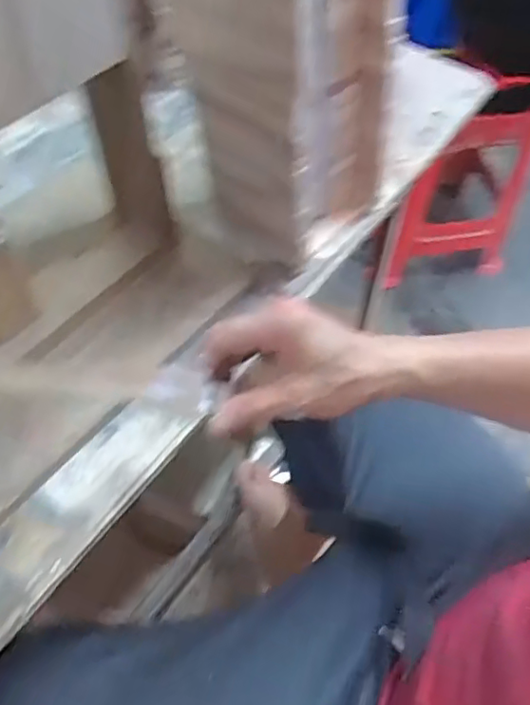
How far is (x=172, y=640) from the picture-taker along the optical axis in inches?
19.58

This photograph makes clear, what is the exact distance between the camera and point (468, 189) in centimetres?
141.5

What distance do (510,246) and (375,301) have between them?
37.2 centimetres

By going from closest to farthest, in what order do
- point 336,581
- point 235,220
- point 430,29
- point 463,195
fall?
point 336,581 → point 235,220 → point 430,29 → point 463,195

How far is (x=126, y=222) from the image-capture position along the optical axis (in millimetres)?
631

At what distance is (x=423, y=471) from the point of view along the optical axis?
653 mm

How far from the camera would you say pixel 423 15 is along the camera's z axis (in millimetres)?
981

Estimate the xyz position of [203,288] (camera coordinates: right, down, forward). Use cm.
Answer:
(-6.9, -7.3, 66.4)

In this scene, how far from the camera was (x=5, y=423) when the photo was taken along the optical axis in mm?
565

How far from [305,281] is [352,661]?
1.289ft

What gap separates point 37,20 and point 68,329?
0.981 feet

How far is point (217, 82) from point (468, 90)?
528 mm

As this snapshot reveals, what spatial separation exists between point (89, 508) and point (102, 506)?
0.43 inches

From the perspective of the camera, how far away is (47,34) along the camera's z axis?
1.344 feet

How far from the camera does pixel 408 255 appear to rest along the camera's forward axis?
1.39 meters

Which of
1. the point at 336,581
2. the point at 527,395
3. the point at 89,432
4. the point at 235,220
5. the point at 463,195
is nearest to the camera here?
the point at 527,395

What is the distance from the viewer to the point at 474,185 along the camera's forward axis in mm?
1440

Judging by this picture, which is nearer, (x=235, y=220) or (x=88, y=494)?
(x=88, y=494)

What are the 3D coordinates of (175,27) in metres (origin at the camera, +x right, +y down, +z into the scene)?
(-0.080, -0.295, 0.523)

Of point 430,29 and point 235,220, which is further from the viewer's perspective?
point 430,29

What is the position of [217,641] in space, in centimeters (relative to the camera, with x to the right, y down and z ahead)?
(-4.0, 24.6, 49.8)

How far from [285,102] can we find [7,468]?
414 mm

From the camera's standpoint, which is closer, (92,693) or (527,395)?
(527,395)
